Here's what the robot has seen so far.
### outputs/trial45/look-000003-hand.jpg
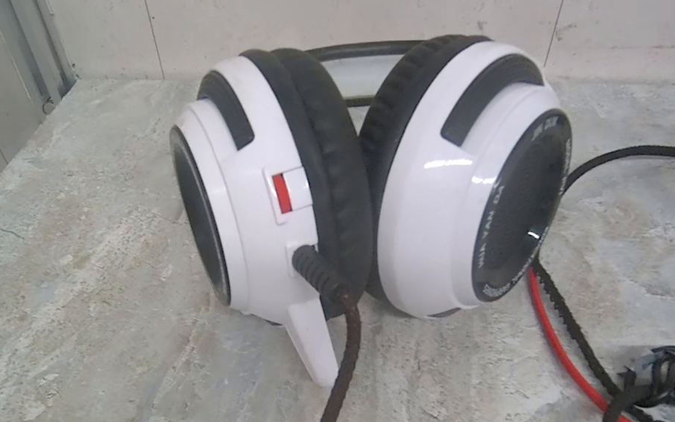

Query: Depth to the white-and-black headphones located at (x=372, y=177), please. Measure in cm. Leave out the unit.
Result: 17.6
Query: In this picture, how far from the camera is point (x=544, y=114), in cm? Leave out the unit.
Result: 18.0
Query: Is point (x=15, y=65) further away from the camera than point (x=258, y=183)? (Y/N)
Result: Y
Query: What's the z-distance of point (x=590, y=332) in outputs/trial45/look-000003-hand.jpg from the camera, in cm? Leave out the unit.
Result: 21.9
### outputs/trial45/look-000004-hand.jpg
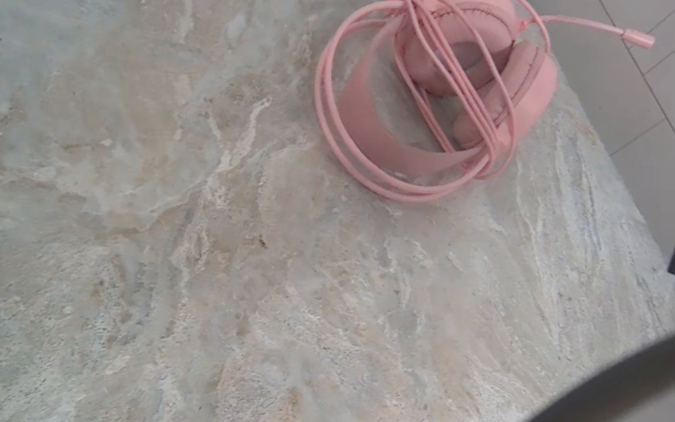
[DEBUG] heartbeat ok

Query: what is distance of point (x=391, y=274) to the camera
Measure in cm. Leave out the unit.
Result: 43.6
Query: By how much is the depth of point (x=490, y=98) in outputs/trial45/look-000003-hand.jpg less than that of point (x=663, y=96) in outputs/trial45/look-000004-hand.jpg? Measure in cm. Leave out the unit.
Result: 53.5
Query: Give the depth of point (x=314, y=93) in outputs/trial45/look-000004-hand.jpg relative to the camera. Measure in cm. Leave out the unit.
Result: 49.1
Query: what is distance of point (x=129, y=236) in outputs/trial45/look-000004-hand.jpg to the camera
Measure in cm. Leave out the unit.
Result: 34.1
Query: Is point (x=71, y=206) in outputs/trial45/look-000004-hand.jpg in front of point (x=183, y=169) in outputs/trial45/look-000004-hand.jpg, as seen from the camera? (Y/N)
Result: Y
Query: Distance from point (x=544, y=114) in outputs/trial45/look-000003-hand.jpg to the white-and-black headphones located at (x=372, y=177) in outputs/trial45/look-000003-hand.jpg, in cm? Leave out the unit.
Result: 5.9
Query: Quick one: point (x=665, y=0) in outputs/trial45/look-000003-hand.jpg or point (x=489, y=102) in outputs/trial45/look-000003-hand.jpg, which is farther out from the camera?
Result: point (x=665, y=0) in outputs/trial45/look-000003-hand.jpg
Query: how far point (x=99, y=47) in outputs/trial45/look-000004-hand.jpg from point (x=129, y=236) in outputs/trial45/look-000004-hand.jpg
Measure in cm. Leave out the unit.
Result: 14.9
